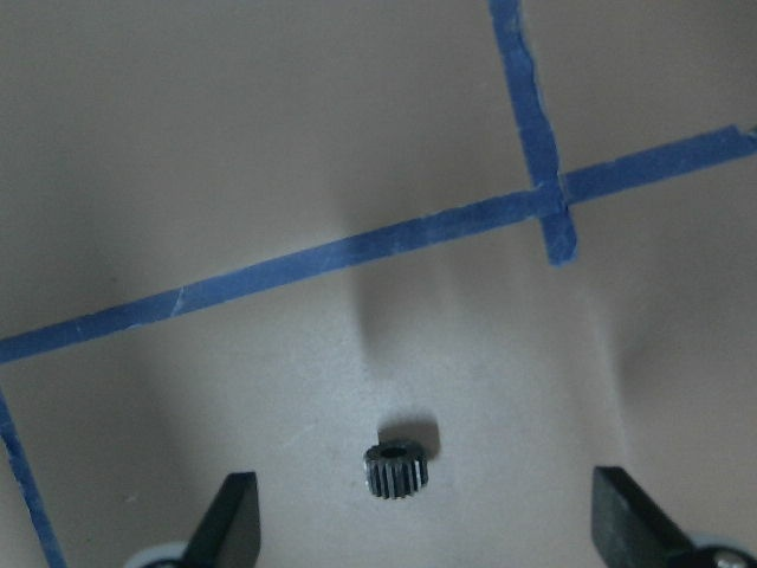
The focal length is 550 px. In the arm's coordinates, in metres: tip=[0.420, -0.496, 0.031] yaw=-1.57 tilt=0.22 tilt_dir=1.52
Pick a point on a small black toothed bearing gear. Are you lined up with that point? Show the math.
Small black toothed bearing gear: pixel (395, 464)
Spot straight below the gripper: (437, 435)
Offset right in the image ≈ -0.013 m
Offset up in the image ≈ -0.007 m
Image right, in the arm's axes = (cos(yaw), sin(yaw)) = (cos(-1.57), sin(-1.57)) = (0.001, -1.000)
Image up, in the arm's axes = (-sin(yaw), cos(yaw)) = (1.000, 0.001)
Move = offset right * image right + offset up * image up = -0.013 * (0.001, -1.000) + (-0.007) * (1.000, 0.001) = (-0.007, 0.013) m
New position = tip + move = (0.420, -0.496) + (-0.007, 0.013) = (0.413, -0.483) m
Distance to move = sqrt((-0.007)^2 + 0.013^2) = 0.015 m
Lined up (within 0.02 m)? 0.015 < 0.02, so yes
